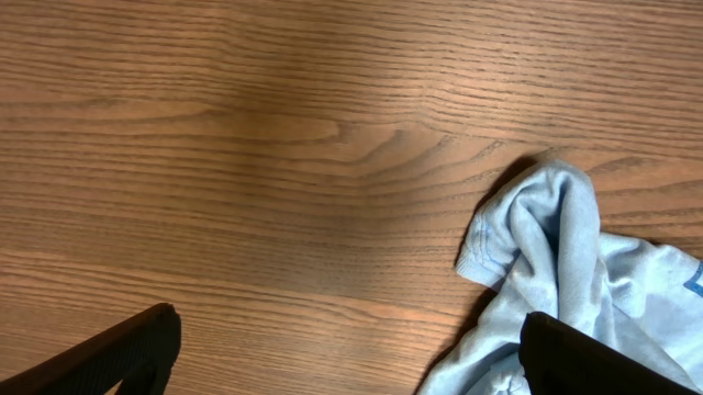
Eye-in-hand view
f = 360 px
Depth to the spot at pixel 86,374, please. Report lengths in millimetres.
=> 63 mm
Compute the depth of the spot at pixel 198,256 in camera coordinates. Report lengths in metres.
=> 0.256 m
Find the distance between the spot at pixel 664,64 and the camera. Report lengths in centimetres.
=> 20.1 cm
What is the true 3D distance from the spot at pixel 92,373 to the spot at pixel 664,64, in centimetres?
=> 28.5 cm
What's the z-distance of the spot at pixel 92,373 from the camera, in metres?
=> 0.065 m
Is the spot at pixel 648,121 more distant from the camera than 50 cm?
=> no
